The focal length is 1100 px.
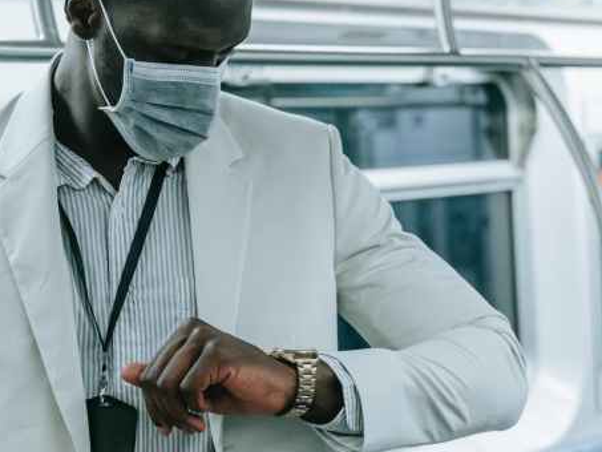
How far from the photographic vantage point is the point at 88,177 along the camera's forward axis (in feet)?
4.49

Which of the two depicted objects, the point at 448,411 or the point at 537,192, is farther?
the point at 537,192

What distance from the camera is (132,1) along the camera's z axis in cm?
130

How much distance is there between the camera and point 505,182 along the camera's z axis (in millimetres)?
4837

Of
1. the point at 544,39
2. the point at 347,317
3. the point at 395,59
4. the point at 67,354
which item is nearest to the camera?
the point at 67,354

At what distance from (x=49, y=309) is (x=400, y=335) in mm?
460

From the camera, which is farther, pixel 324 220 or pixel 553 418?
pixel 553 418

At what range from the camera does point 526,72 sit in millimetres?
2834

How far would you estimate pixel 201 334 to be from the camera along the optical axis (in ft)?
3.86

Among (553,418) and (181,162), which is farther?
(553,418)

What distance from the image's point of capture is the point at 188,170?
1.37 meters

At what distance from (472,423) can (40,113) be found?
662 mm

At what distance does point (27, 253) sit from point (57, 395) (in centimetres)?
17

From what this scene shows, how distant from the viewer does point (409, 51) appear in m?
2.49

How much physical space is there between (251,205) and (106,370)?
273mm

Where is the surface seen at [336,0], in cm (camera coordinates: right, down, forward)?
(13, -80, 393)

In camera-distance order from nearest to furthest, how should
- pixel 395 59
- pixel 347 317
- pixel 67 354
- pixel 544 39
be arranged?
pixel 67 354, pixel 347 317, pixel 395 59, pixel 544 39

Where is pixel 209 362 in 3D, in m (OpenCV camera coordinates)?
(-0.10, 0.15, 1.16)

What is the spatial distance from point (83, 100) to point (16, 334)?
32 centimetres

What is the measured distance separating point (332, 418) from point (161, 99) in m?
0.43

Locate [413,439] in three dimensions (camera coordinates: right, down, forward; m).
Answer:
(0.13, 0.25, 1.30)

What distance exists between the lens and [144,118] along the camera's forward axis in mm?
1319

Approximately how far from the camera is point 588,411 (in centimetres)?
506
